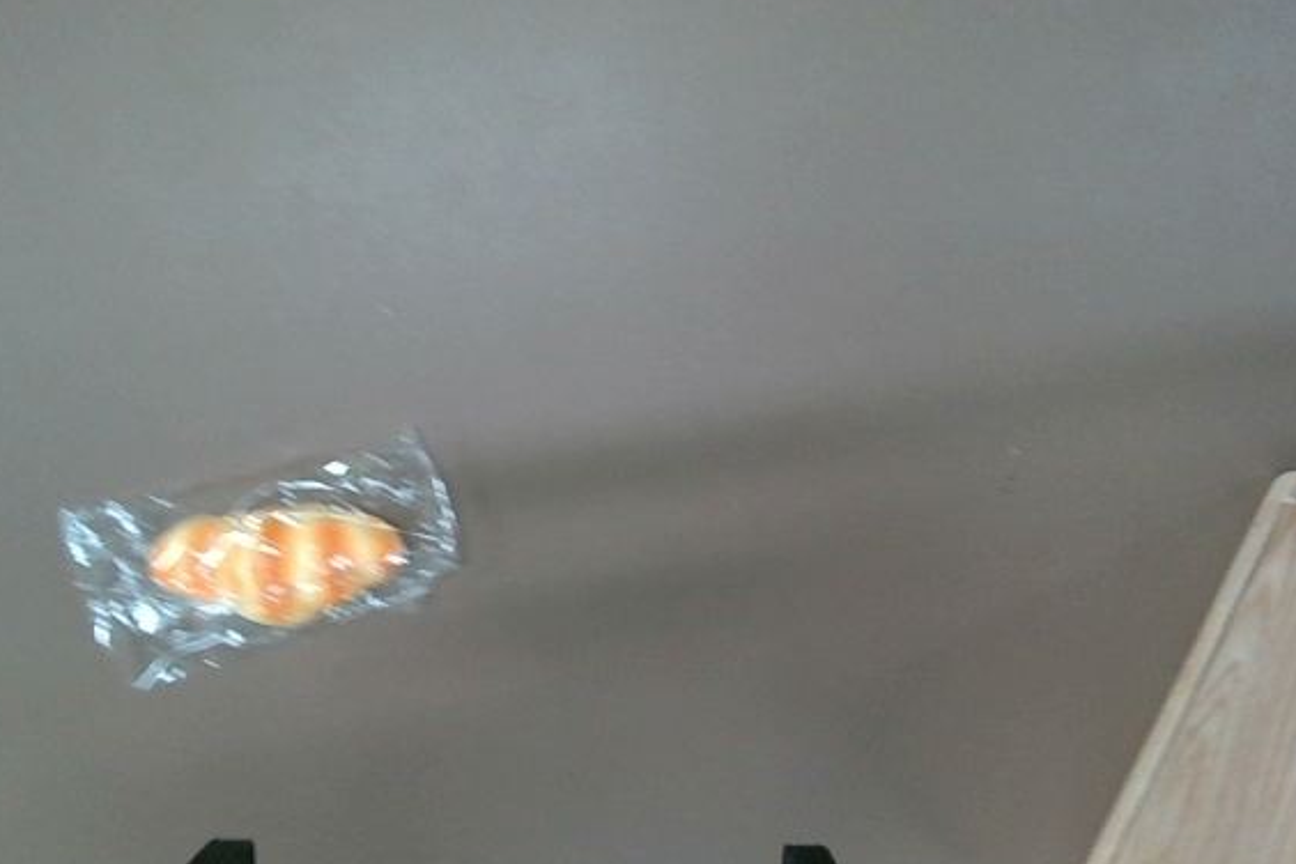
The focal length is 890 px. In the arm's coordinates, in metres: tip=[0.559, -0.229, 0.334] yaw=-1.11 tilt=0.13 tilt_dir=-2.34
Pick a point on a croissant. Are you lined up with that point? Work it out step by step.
Croissant: pixel (283, 566)
Going straight down, the gripper lands at: (524, 448)
Offset right in the picture ~ -0.124 m
Offset up in the picture ~ -0.050 m
Picture right, in the arm's axes = (cos(yaw), sin(yaw)) = (cos(-1.11), sin(-1.11)) = (0.445, -0.896)
Picture up, in the arm's axes = (-sin(yaw), cos(yaw)) = (0.896, 0.445)
Move = offset right * picture right + offset up * picture up = -0.124 * (0.445, -0.896) + (-0.050) * (0.896, 0.445) = (-0.100, 0.089) m
Target = tip + move = (0.559, -0.229) + (-0.100, 0.089) = (0.459, -0.140) m
Distance to move = sqrt((-0.100)**2 + 0.089**2) = 0.134 m
Lined up (within 0.02 m)? 0.134 >= 0.02, so no
